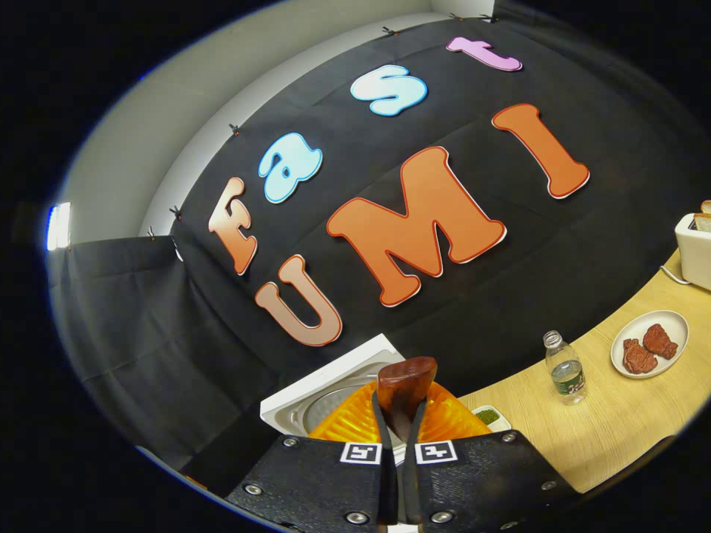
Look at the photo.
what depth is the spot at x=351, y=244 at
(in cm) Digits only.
57.8
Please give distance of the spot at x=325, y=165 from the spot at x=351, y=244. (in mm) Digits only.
254
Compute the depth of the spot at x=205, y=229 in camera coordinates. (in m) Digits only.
0.826
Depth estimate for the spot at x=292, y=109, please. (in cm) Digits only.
59.2
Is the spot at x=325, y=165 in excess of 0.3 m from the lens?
yep
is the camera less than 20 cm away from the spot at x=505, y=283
nope
